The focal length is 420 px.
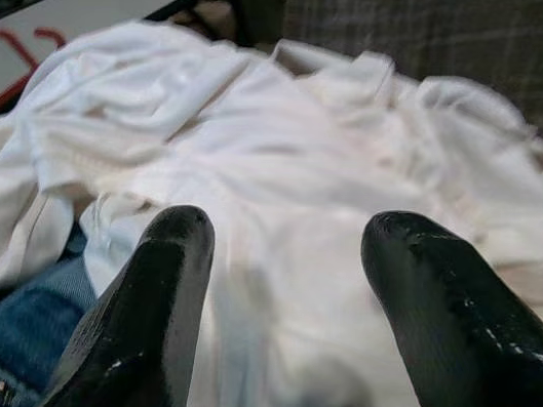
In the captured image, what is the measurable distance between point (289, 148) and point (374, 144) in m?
0.049

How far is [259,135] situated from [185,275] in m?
0.140

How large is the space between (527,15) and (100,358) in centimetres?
41.9

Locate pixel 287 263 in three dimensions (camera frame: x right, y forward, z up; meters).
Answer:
(0.006, 0.152, -0.022)

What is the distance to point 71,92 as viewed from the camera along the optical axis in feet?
0.894

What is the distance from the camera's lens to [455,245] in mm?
78

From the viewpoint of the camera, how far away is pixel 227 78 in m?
0.234

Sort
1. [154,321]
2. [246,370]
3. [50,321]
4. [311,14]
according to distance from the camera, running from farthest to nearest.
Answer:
[311,14] → [50,321] → [246,370] → [154,321]

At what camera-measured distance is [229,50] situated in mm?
245

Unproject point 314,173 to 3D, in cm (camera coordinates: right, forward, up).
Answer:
(1.9, 18.9, 1.3)

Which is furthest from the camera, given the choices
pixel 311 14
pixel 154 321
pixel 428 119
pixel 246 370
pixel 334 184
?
pixel 311 14

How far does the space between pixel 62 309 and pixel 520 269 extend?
0.614 feet

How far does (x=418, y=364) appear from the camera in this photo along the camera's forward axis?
8.2cm

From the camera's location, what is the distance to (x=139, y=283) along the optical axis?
0.222 ft

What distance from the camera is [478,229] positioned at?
196 millimetres

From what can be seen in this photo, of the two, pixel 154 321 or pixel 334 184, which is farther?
pixel 334 184

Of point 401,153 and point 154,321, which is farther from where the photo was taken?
point 401,153

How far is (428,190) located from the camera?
0.208 meters

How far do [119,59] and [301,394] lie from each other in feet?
0.826

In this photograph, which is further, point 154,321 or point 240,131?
point 240,131

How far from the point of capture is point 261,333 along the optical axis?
0.130 metres

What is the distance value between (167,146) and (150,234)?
15.4 cm

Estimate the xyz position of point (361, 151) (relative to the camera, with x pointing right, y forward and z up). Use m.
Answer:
(0.045, 0.210, 0.026)
